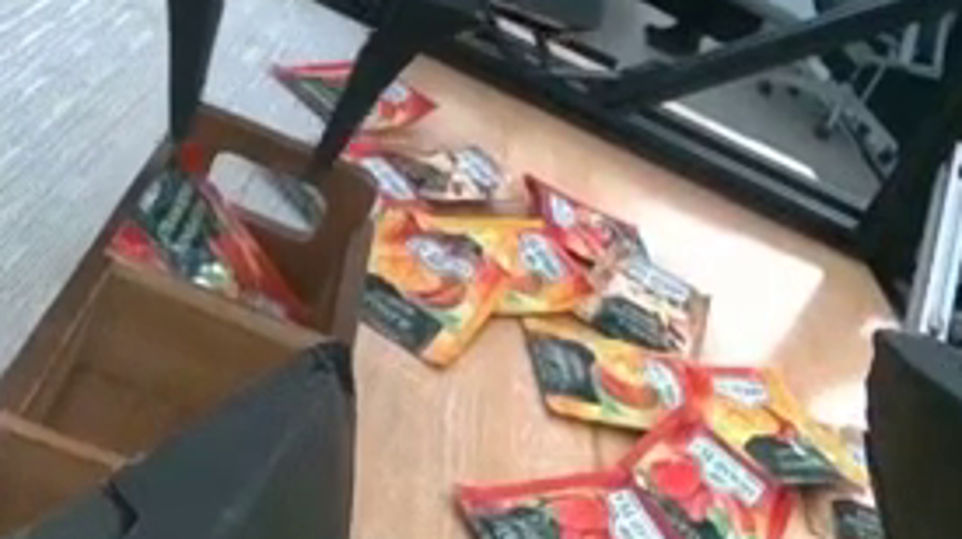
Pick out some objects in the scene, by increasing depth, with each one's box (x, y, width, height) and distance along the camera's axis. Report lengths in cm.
red tea packet: [360, 210, 147, 158]; 46.8 cm
red tea packet: [525, 318, 161, 112]; 46.9 cm
red tea packet: [689, 368, 179, 118]; 50.0 cm
red tea packet: [434, 217, 154, 98]; 52.6 cm
red tea packet: [577, 248, 133, 109]; 54.8 cm
red tea packet: [525, 175, 119, 87]; 59.4 cm

